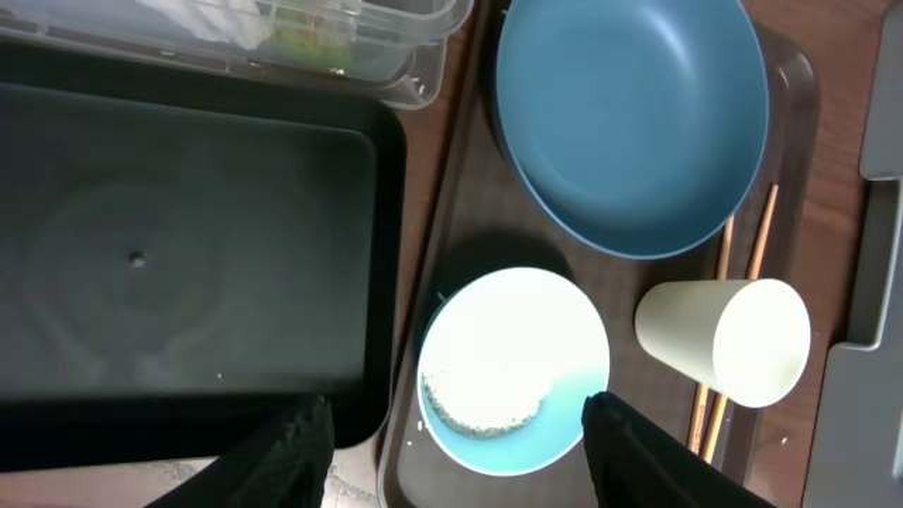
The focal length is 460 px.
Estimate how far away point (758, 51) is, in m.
0.310
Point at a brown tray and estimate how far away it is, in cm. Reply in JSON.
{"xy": [494, 232], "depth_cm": 30.6}
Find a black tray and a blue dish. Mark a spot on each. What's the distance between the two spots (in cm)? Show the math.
Black tray: pixel (123, 129), depth ≈ 23.9 cm
Blue dish: pixel (631, 79), depth ≈ 33.0 cm
Difference in the image plane ≈ 30.8 cm
Depth difference = 33.0 - 23.9 = 9.1 cm
Distance = √(difference in the image plane² + depth difference²) = √(30.8² + 9.1²) = 32.1 cm
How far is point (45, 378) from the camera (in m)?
0.232
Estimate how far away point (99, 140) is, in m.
0.236
